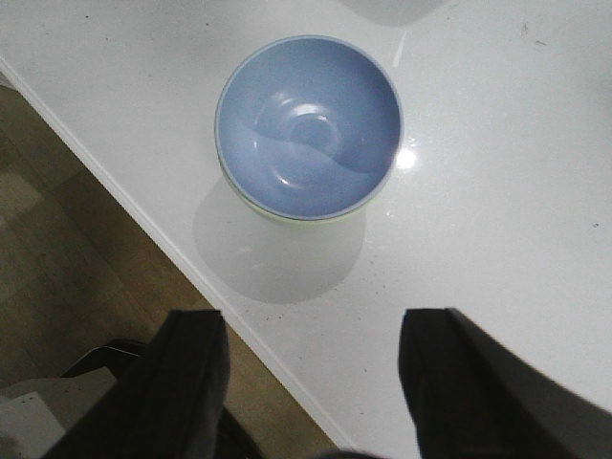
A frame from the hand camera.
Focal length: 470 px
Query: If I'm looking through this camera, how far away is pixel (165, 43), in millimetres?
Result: 454 mm
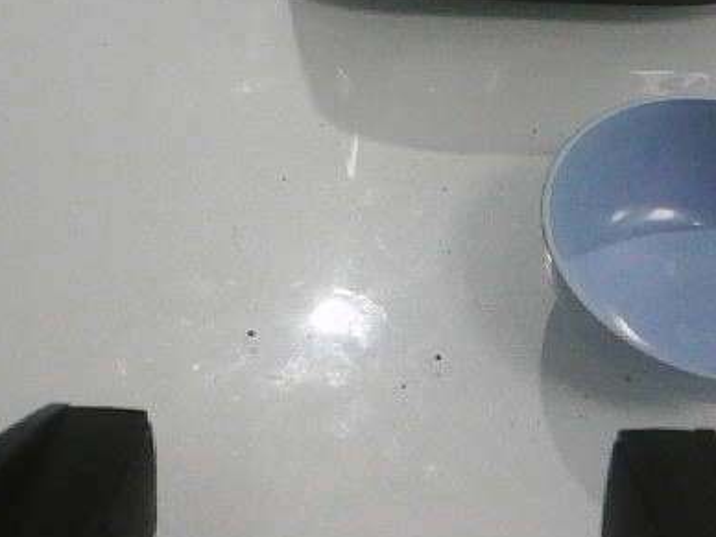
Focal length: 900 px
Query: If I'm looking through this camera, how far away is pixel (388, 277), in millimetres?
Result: 394 mm
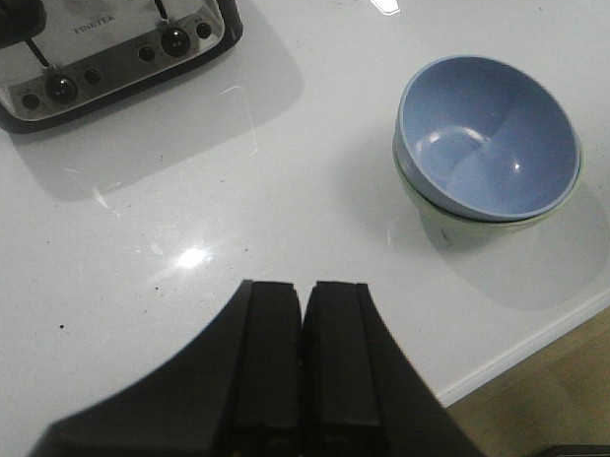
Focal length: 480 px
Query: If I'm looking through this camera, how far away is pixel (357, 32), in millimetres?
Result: 515 mm
